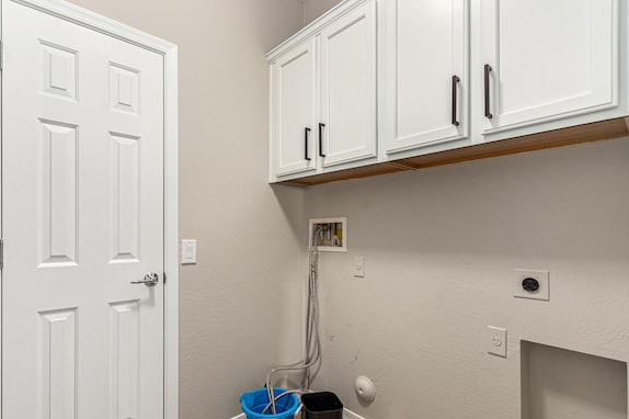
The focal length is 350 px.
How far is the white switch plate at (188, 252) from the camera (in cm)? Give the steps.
Edge pixels: (188, 239), (188, 264)
Physical size: about 13.4 cm
Size in pixels = 264 - 239 = 25 px
Depth = focal length * physical size / size in pixels = 350 * 13.4 / 25 = 187.6 cm
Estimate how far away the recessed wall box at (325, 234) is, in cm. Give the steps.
Edge pixels: (308, 235), (346, 235)
Physical size: about 24.2 cm
Size in pixels = 346 - 308 = 38 px
Depth = focal length * physical size / size in pixels = 350 * 24.2 / 38 = 222.9 cm
